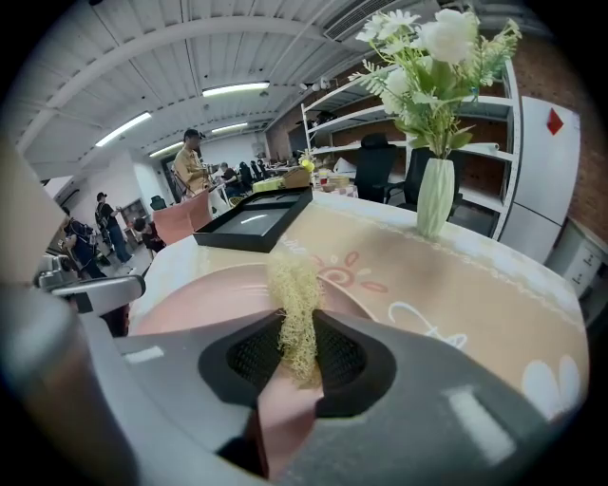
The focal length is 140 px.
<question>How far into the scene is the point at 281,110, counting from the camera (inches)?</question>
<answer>140.4 inches.</answer>
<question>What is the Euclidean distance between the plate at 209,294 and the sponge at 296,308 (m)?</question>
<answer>0.121 metres.</answer>
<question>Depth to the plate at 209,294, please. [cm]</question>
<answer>15.2 centimetres.</answer>
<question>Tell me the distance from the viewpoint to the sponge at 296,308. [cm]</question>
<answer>10.3 centimetres.</answer>
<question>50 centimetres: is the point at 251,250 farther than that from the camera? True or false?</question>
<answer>False.</answer>
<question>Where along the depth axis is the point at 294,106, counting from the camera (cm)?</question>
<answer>304.6 centimetres.</answer>
